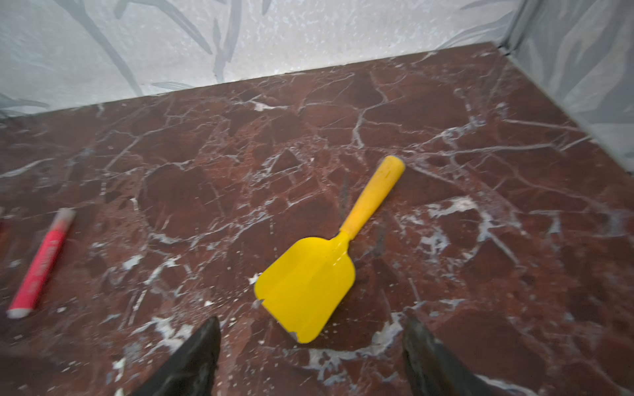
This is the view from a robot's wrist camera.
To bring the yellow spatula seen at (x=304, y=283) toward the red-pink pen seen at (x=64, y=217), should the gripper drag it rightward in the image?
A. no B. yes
A
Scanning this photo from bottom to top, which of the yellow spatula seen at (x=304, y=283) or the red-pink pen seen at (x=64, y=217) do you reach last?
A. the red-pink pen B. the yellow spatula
A
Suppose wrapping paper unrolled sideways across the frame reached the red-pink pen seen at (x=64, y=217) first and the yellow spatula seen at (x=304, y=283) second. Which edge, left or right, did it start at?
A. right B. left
B
